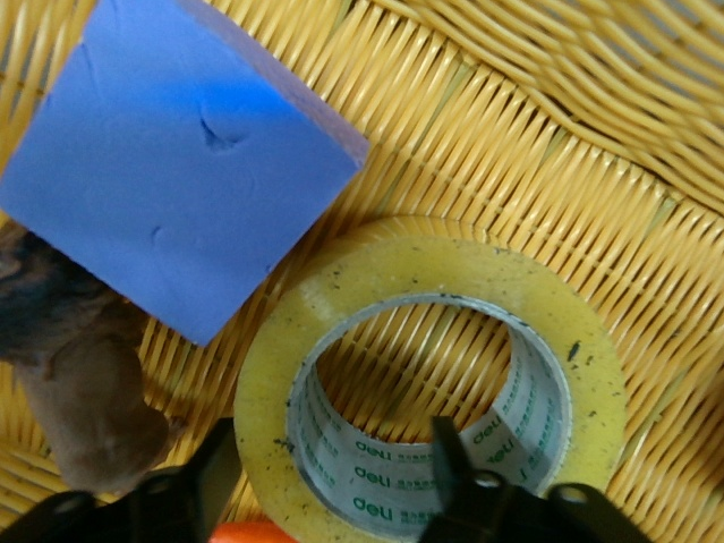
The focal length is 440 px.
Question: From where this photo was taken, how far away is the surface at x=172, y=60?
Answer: 8.6 centimeters

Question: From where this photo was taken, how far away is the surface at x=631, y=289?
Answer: 15.6 centimeters

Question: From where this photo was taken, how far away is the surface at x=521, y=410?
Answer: 15.1 centimeters

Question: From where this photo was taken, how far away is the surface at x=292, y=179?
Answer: 9.1 centimeters

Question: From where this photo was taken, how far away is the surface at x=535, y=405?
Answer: 14.3 centimeters

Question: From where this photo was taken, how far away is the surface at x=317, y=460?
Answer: 14.1 centimeters

